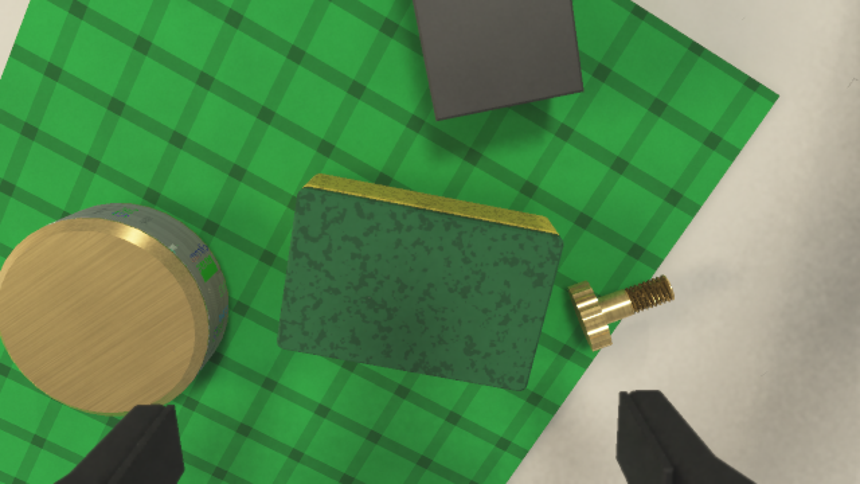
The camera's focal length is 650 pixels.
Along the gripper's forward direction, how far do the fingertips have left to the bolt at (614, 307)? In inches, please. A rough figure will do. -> Around 5 inches forward.
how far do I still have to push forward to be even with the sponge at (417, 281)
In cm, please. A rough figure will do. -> Still 10 centimeters.
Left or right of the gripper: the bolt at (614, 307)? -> Right!
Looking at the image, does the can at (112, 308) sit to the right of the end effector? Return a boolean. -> False
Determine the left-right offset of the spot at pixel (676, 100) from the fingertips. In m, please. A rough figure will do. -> Roughly 0.11 meters right for the spot at pixel (676, 100).
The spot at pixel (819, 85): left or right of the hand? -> Right!
